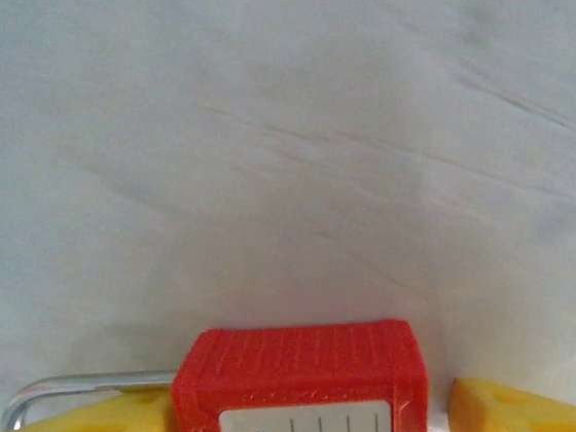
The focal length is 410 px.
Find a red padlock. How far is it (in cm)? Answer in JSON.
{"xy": [304, 409], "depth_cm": 7.1}
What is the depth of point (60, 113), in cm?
7.5
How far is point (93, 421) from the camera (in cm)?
7.1
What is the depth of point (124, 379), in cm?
9.0
